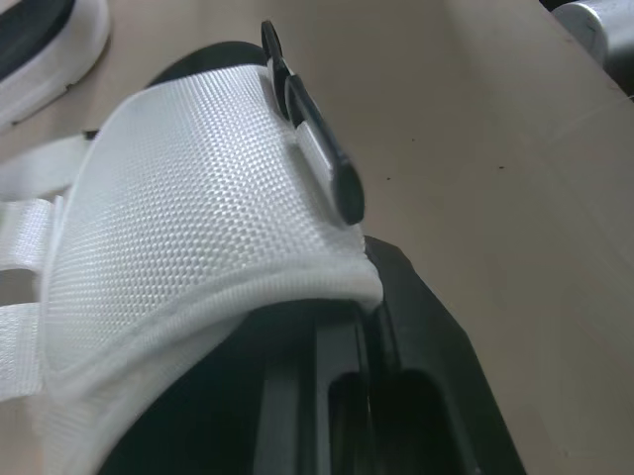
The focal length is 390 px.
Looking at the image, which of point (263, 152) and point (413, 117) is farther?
point (413, 117)

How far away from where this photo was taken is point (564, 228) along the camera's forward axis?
11.2cm

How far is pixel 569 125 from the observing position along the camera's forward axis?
0.415ft

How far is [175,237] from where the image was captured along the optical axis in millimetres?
70

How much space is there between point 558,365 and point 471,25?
13.6 cm

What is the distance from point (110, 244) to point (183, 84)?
0.050 meters

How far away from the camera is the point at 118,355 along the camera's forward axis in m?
0.063

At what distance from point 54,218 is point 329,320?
0.104 m

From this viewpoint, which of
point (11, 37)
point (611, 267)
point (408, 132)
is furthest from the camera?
point (11, 37)

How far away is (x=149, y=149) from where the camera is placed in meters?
0.093

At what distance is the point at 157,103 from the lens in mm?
107

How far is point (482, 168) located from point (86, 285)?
0.387 feet

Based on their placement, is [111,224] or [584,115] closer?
[111,224]

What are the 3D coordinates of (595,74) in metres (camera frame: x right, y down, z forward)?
(0.094, -0.056, 0.133)

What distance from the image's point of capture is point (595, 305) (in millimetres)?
101

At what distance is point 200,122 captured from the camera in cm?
9.0

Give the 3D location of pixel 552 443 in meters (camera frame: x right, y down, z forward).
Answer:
(0.054, 0.049, 0.091)

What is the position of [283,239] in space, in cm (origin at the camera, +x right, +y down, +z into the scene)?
(-0.6, 0.0, 6.2)

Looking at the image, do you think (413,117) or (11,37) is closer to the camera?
(413,117)

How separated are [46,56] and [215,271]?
24.5 centimetres

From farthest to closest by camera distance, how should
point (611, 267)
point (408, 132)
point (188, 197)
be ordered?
point (408, 132) → point (611, 267) → point (188, 197)

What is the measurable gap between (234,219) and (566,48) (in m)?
0.144

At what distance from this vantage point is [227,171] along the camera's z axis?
7.4 cm
